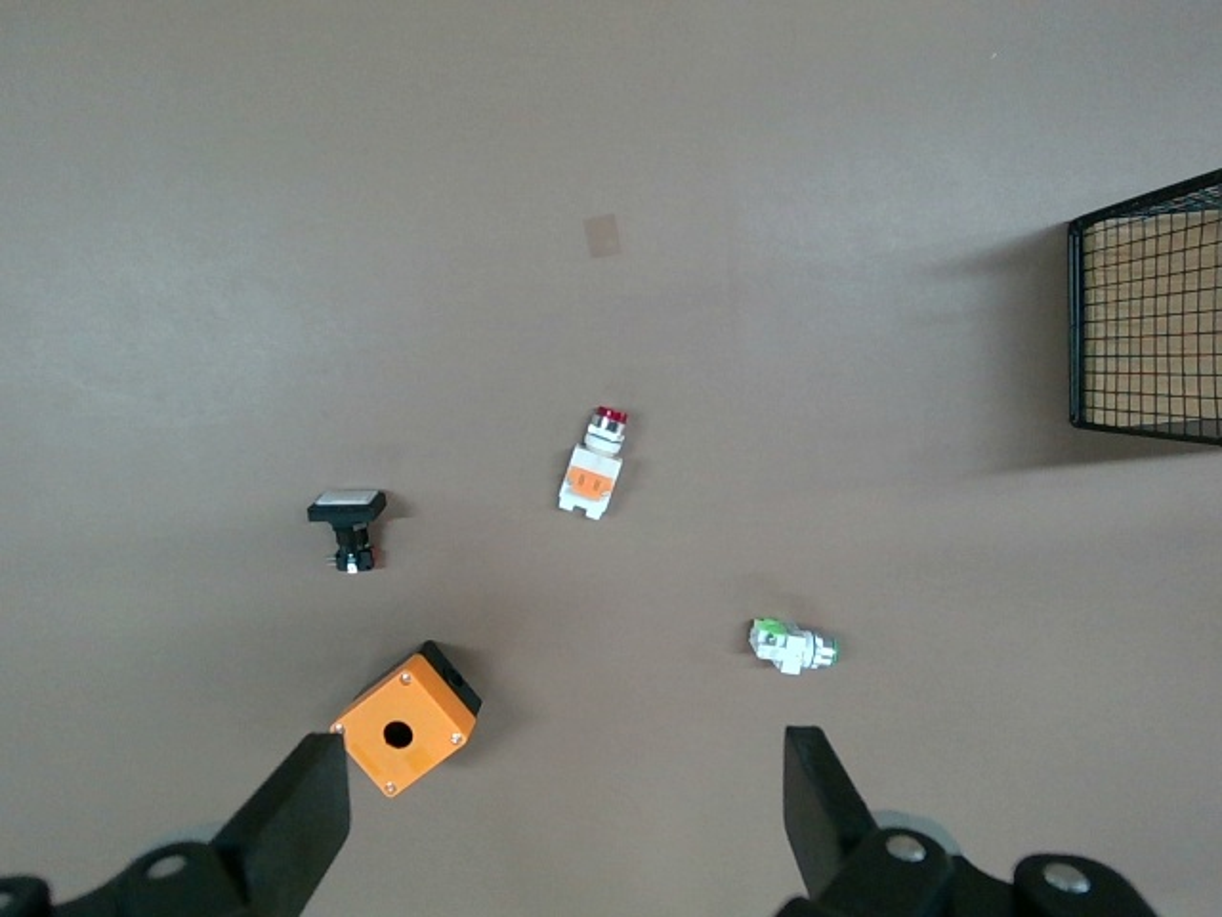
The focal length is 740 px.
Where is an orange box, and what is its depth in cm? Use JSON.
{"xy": [413, 717], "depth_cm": 53.8}
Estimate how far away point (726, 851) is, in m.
0.62
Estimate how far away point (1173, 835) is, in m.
0.61
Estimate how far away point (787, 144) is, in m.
0.54
